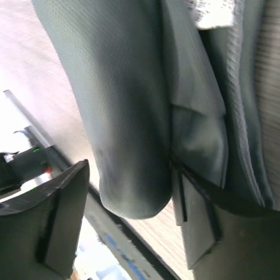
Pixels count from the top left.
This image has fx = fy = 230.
depth of the shirt at x=128, y=116
(Unit: cm) No need to be exact.
=> Around 12cm.
what depth is point x=157, y=112 at
(Unit: cm) No need to be exact.
=> Around 12cm.
How far from the camera would you say point x=36, y=266 is in cm? No need to be exact.
=> Around 8cm.
I'm trying to figure out how much farther back point x=235, y=34 is than point x=274, y=252. Any idea in cm? No need to be exact.
=> Around 4cm.
